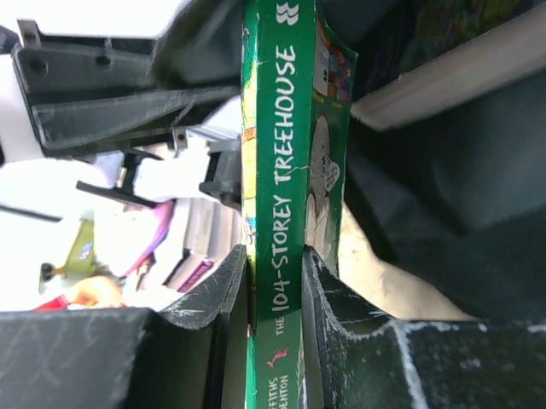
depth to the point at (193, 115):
9.0 inches
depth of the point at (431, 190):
10.3 inches
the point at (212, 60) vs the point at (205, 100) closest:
the point at (212, 60)
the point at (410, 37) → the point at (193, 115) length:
6.2 inches
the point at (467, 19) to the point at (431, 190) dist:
4.6 inches
